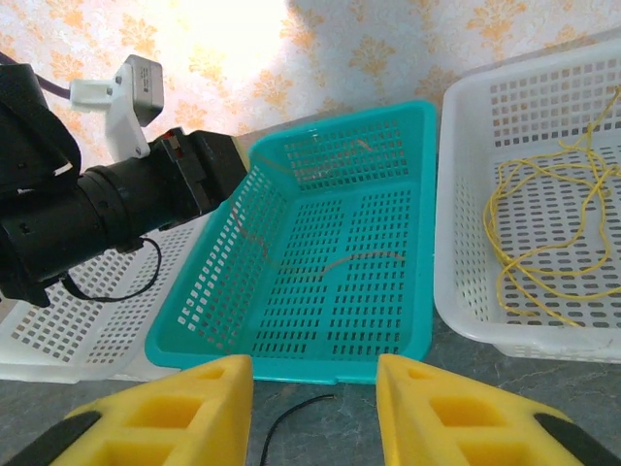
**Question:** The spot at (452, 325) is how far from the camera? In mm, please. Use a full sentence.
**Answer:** The distance from the camera to the spot at (452, 325) is 252 millimeters.

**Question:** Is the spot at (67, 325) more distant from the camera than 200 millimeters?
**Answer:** yes

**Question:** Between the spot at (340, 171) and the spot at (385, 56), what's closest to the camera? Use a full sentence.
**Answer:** Of the spot at (385, 56) and the spot at (340, 171), the one nearer the lens is the spot at (385, 56).

